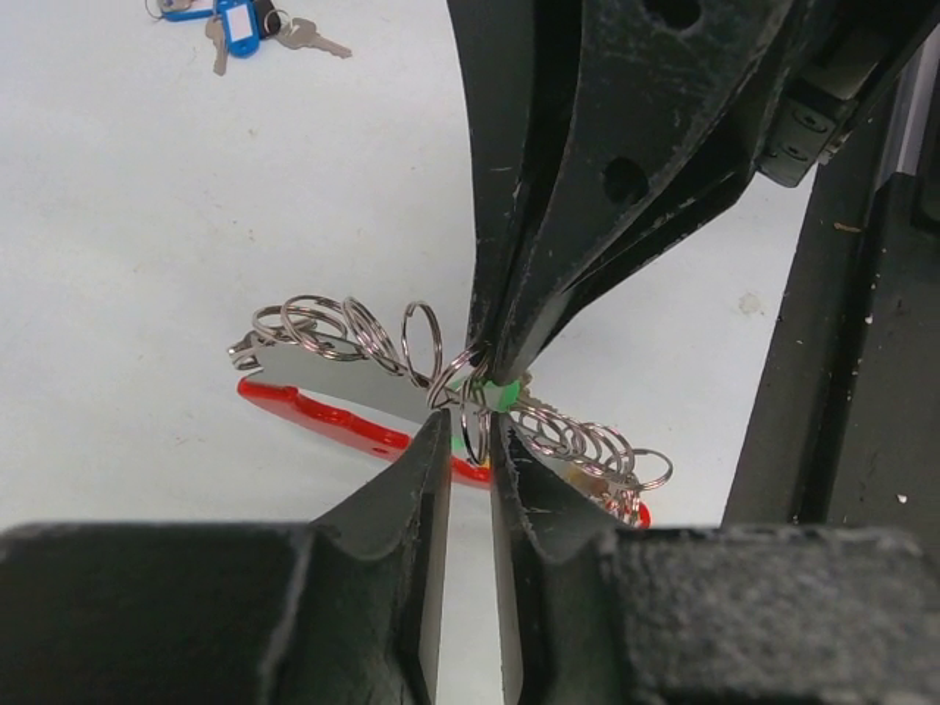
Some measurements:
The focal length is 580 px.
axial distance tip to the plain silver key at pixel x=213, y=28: 0.332 meters
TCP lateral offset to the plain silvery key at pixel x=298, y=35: 0.114 meters left
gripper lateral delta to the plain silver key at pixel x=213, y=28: 0.172 meters left
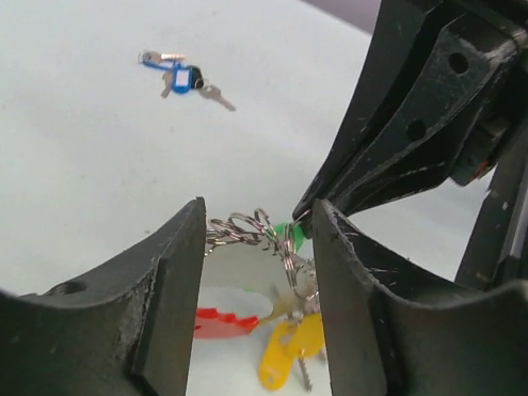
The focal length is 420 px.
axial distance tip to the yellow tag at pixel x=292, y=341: 0.009 meters
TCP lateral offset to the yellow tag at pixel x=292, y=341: 0.023 meters right
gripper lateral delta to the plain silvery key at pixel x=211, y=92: 0.062 meters left
